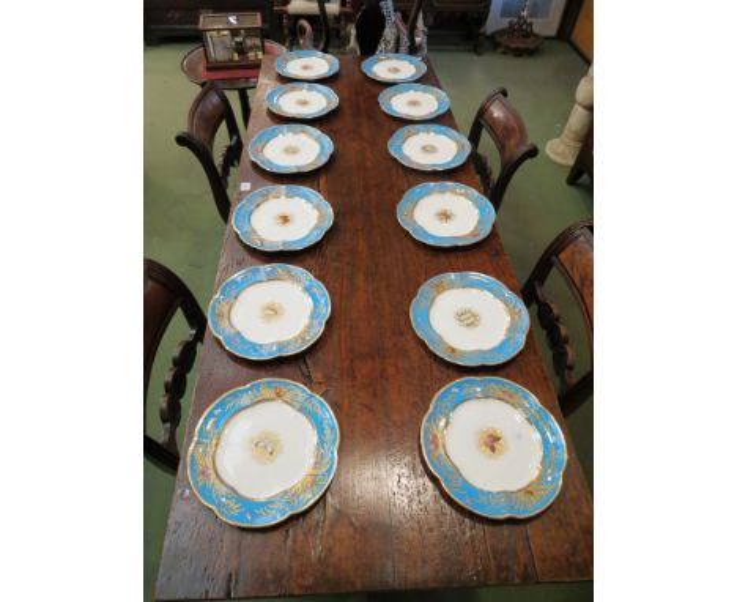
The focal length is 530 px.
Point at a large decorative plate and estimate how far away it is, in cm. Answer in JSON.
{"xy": [263, 453], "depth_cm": 81.2}
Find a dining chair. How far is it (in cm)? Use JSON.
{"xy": [181, 360], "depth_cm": 99.7}
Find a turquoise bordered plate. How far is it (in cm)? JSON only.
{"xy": [284, 498], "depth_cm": 76.6}
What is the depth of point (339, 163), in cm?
135.6
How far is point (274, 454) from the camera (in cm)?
81.0
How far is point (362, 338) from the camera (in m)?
0.972
